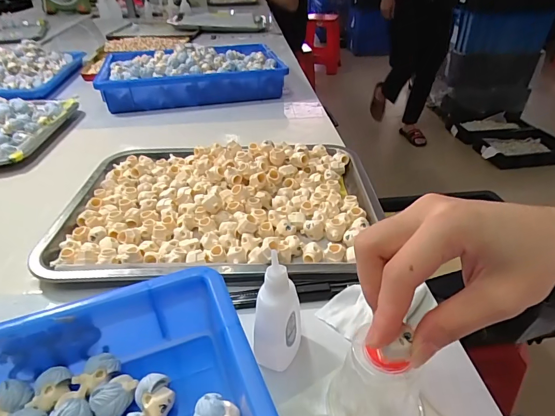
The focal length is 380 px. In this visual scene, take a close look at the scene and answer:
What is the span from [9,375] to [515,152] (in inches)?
95.35

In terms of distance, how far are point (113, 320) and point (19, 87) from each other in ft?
2.46

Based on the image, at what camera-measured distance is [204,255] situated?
1.185 ft

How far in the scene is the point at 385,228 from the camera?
0.675ft

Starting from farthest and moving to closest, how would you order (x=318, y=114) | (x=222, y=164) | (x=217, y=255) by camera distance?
(x=318, y=114)
(x=222, y=164)
(x=217, y=255)

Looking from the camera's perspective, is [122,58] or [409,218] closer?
[409,218]

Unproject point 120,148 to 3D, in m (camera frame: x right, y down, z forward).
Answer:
(-0.288, -0.110, 0.694)

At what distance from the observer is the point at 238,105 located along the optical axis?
762mm

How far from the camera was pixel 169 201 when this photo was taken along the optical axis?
43.0cm

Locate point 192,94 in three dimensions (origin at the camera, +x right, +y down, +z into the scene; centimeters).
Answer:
(-16.3, -21.9, 72.7)

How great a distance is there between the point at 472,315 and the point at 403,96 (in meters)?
2.39

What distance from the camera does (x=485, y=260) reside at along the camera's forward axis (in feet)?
0.60

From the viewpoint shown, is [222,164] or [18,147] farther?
[18,147]

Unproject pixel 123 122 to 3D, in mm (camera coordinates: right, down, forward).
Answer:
(-276, -154, 676)

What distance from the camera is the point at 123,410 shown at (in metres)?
0.24

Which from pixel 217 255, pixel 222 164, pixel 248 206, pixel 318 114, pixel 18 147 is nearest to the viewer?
pixel 217 255

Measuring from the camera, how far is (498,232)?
0.18 m

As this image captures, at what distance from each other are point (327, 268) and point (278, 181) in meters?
0.15

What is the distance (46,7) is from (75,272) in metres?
1.75

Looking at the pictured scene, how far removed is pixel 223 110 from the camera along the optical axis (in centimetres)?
74.1

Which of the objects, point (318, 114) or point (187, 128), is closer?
point (187, 128)

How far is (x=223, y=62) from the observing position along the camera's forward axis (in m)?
0.75

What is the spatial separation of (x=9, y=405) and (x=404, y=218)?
269mm
